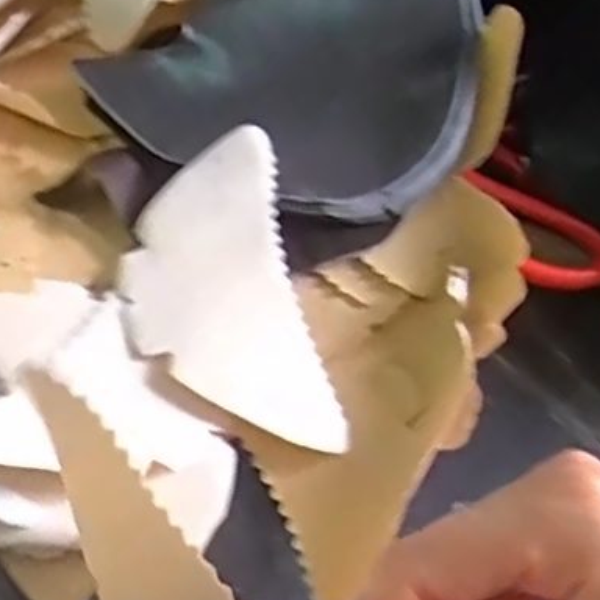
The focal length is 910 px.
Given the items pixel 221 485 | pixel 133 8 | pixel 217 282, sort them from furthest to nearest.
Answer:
1. pixel 133 8
2. pixel 217 282
3. pixel 221 485

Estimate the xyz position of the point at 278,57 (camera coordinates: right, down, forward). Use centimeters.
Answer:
(-1.0, -11.8, 43.7)

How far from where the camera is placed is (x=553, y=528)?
220 millimetres

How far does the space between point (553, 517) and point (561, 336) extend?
0.741 ft

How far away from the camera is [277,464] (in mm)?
365

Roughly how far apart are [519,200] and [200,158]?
0.488 ft

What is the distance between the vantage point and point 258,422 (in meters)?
0.363

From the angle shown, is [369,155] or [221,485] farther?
[369,155]

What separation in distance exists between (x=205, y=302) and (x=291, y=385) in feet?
0.162

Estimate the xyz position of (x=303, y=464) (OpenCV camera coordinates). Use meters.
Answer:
(0.001, 0.064, 0.364)

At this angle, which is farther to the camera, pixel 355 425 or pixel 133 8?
pixel 133 8

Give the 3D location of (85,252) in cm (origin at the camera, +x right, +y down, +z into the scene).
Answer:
(-9.5, -2.1, 39.7)

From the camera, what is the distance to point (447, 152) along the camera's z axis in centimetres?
41.0

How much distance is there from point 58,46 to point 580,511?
368 millimetres

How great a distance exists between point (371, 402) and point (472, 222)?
93mm

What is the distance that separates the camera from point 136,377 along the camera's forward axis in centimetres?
36.0

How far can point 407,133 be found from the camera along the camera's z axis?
0.418 metres

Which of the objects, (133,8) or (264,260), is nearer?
(264,260)

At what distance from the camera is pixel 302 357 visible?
14.94 inches

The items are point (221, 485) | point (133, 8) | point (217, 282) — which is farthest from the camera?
point (133, 8)

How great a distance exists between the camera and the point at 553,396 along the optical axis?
0.417 metres

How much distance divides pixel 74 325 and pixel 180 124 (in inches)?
4.69

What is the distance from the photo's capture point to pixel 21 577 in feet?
1.092
